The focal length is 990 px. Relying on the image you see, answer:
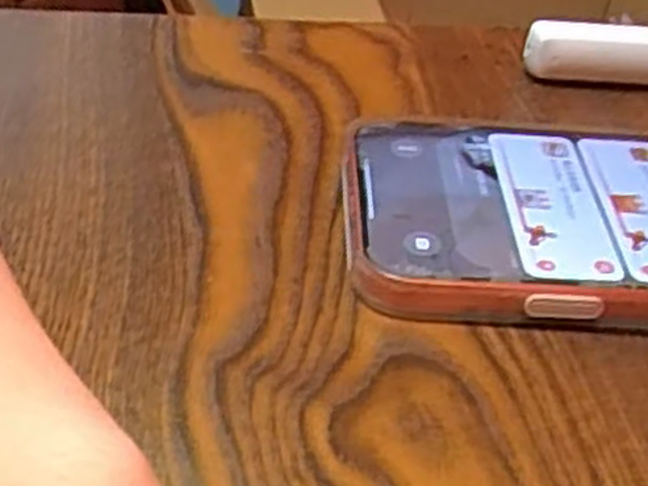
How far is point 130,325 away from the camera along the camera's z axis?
0.778ft

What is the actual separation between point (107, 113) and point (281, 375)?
12.3 cm

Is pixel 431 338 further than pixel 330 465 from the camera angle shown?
Yes

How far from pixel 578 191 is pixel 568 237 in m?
0.02

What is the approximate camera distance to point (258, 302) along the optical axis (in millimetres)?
250

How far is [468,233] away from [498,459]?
0.07 meters

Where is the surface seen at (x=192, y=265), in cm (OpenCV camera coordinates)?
(-3.4, 0.6, 26.0)

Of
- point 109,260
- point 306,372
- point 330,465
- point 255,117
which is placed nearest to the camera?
point 330,465

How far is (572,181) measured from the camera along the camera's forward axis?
11.16 inches

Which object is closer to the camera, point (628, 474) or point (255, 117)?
point (628, 474)

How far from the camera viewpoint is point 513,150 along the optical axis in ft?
0.98

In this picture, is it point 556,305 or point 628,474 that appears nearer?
point 628,474

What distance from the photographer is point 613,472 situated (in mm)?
216

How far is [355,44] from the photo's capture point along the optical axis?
1.208 ft

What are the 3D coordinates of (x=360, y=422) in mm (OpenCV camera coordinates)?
(8, 40, 220)

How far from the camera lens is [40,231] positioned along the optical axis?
263 mm

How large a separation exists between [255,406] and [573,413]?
2.90 inches

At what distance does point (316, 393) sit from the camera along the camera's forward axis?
0.740 feet

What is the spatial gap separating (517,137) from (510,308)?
74mm

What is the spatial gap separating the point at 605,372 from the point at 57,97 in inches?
7.34

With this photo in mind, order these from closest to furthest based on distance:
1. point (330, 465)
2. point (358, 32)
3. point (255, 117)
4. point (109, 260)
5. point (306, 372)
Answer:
point (330, 465), point (306, 372), point (109, 260), point (255, 117), point (358, 32)

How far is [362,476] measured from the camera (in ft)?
0.68

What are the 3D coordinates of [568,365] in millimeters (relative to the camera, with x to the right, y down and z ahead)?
(60, 30, 241)
